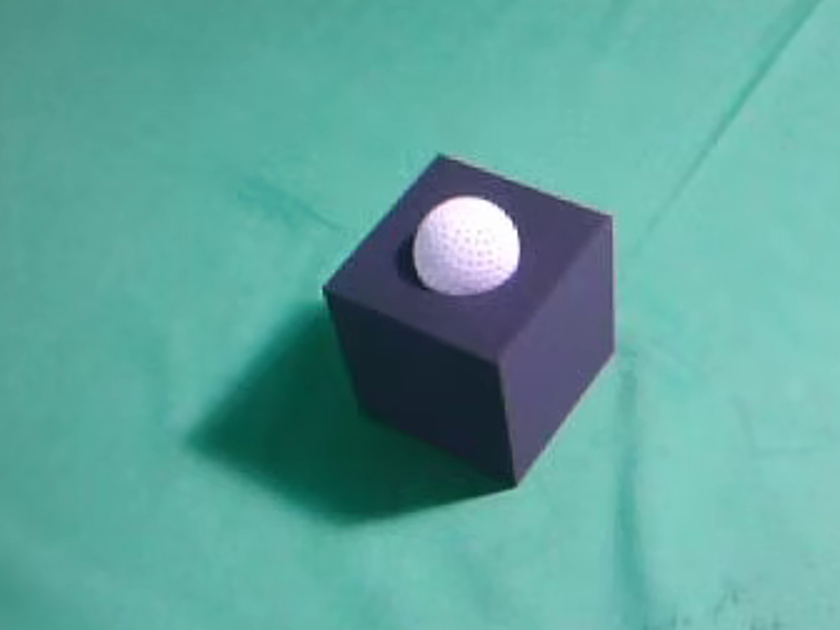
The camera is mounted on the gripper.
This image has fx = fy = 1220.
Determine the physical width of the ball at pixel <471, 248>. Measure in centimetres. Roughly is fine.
It's about 4 cm across.
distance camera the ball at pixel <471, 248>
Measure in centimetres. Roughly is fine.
Maybe 45 cm.
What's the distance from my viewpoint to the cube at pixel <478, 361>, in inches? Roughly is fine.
Approximately 17 in.
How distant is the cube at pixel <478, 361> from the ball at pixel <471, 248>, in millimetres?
The distance is about 43 mm.
